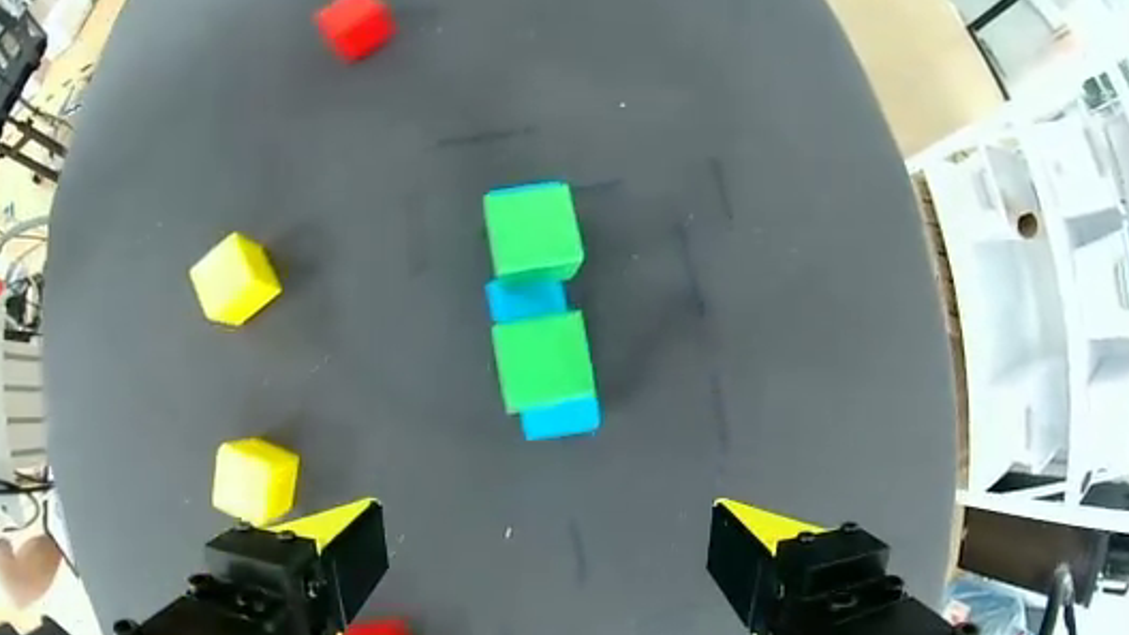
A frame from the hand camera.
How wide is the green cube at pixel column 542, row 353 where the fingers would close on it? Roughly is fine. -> 0.03 meters.
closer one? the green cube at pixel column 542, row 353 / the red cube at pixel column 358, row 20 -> The green cube.
